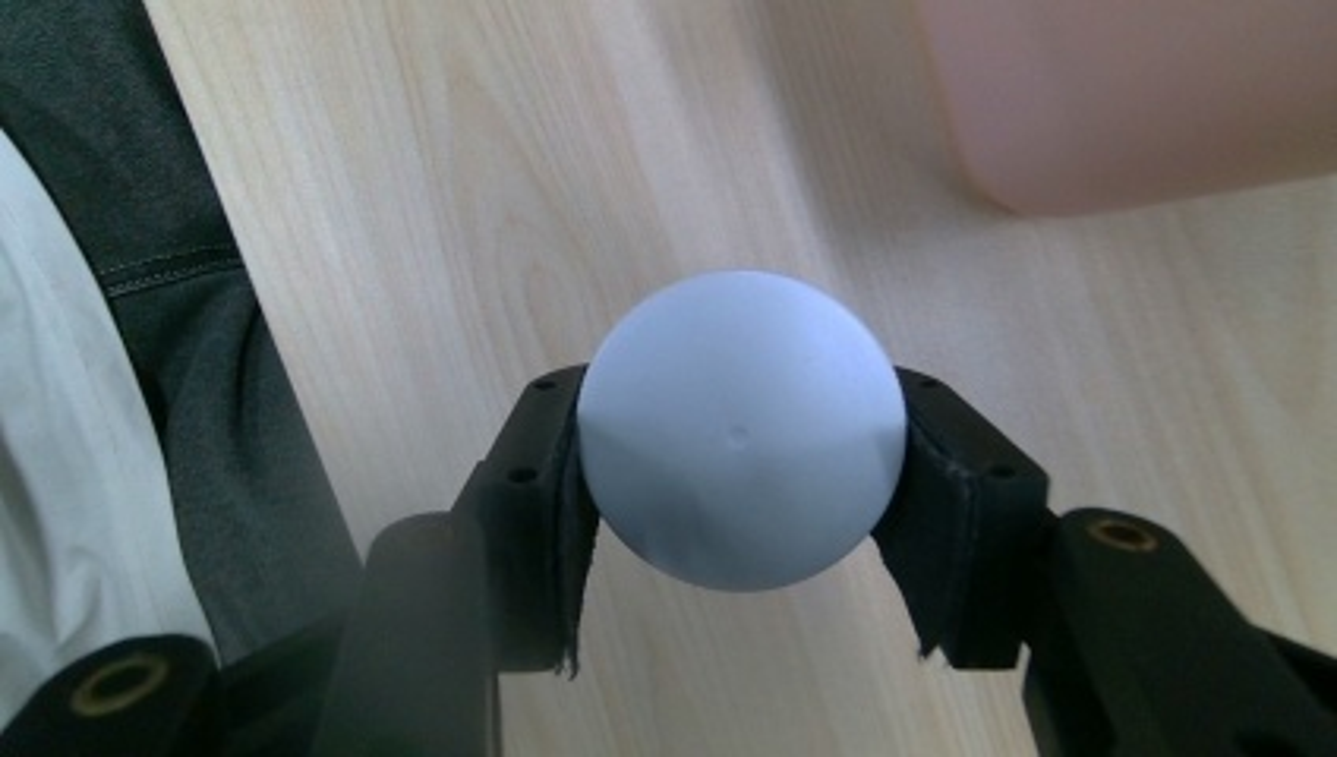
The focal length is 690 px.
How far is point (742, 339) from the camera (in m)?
0.077
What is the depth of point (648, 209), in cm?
17.1
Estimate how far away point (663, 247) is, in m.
0.172
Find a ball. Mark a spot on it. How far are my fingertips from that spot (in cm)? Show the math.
Where the fingertips would meet: at (721, 418), depth ≈ 11.2 cm
Ball: at (739, 405), depth ≈ 7.5 cm
Ahead = object depth − fingertip depth = 7.5 − 11.2 = -3.7 cm
Right of the fingertips ≈ -0.1 cm
Down from the fingertips ≈ -0.4 cm
Distance = √(ahead² + right² + down²) = √((-3.7)² + (-0.1)² + (-0.4)²) = 3.7 cm
